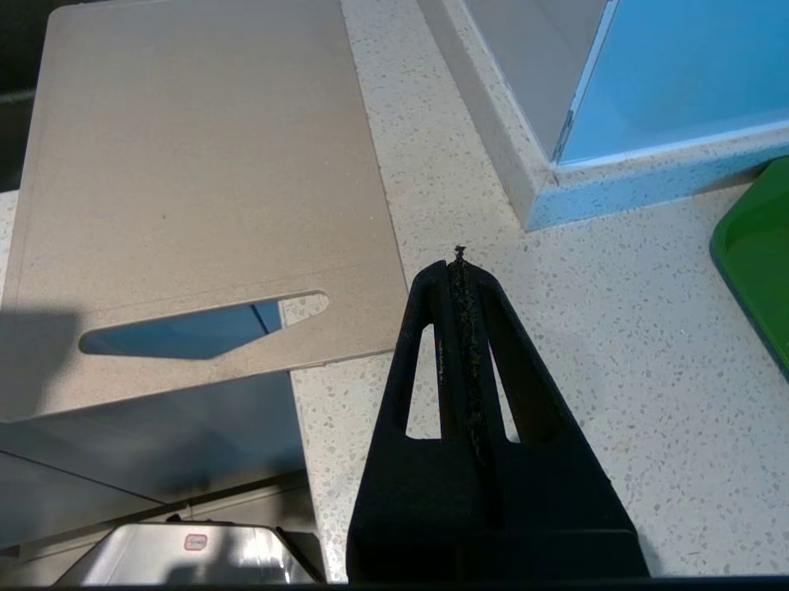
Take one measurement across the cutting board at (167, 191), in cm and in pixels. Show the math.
Real span ≈ 25.1 cm
Edges: (16, 219), (374, 153)
Span in the image = √((374 − 16)² + (219 − 153)²) = 364 px
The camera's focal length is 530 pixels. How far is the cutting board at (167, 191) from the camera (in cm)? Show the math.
Depth = focal length × real span ÷ span in the image = 530 × 25.1 ÷ 364 = 36.5 cm
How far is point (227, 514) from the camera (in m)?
1.11
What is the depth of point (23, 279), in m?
0.34
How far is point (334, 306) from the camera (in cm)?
33.1
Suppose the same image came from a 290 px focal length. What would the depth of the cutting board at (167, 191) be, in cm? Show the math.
Depth = focal length × real span ÷ span in the image = 290 × 25.1 ÷ 364 = 20.0 cm
